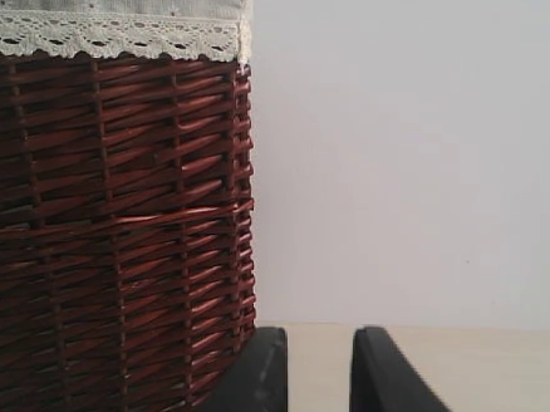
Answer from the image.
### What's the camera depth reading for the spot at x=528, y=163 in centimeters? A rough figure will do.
57 centimetres.

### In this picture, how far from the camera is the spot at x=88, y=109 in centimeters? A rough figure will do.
33 centimetres.

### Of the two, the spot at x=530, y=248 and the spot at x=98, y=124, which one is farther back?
The spot at x=530, y=248.

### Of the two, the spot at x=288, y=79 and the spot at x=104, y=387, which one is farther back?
The spot at x=288, y=79.

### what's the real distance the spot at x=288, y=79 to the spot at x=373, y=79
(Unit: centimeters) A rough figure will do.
8 centimetres.

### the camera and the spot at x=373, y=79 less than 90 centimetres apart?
Yes.

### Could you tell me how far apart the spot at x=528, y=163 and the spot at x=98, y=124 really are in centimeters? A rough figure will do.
41 centimetres.

